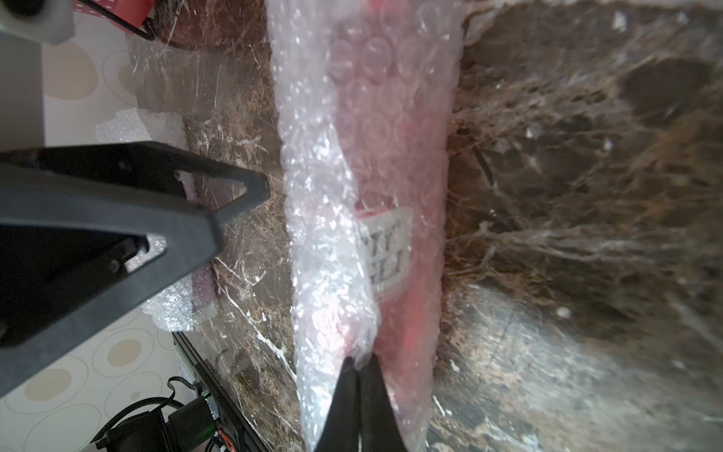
- pixel column 77, row 58 distance from viewpoint: 48.5 centimeters
- lens-to-pixel column 624, row 249 distance: 8.1 centimeters
- pixel column 600, row 251 depth estimate: 8.5 centimeters
- pixel column 451, row 266 vs pixel column 519, row 128 closest: pixel column 519, row 128
- pixel column 151, row 232 z-depth: 8.0 centimeters
- pixel column 615, row 343 distance from lens: 8.6 centimeters
